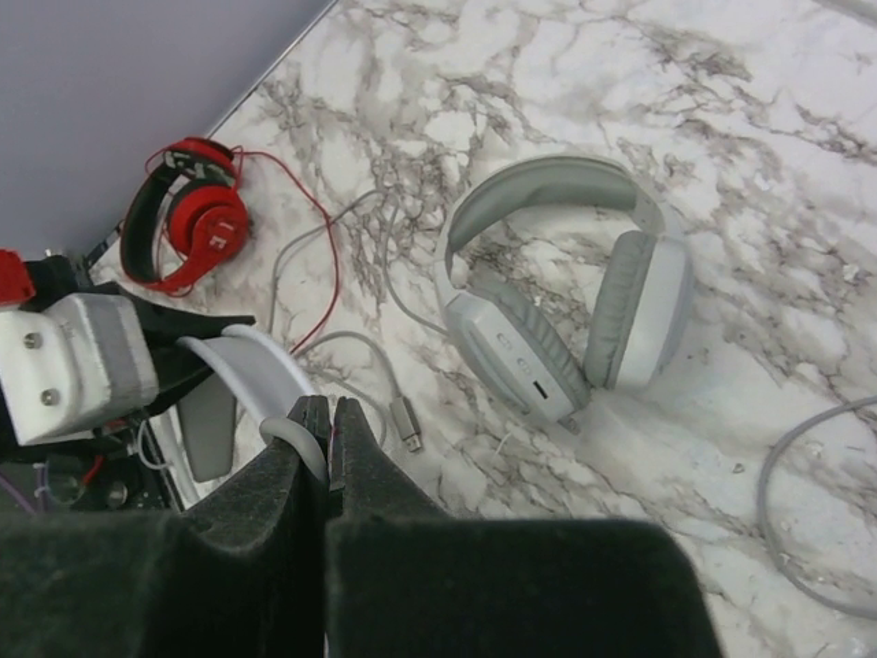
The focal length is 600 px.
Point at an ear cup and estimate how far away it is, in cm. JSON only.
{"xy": [615, 305], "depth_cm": 37.1}
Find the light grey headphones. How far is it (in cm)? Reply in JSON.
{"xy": [503, 335], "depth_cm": 40.0}
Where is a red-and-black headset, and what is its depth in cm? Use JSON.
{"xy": [208, 222], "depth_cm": 61.8}
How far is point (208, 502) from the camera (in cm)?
8.2
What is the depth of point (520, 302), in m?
0.405
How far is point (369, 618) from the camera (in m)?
0.030
